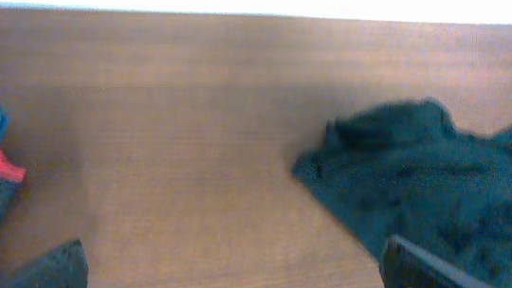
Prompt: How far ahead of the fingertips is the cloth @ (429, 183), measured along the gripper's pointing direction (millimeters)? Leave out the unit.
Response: 229

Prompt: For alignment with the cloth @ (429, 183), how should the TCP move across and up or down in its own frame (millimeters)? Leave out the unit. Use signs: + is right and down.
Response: 225, 123

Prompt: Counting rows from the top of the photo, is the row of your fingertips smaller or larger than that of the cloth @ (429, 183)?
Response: larger

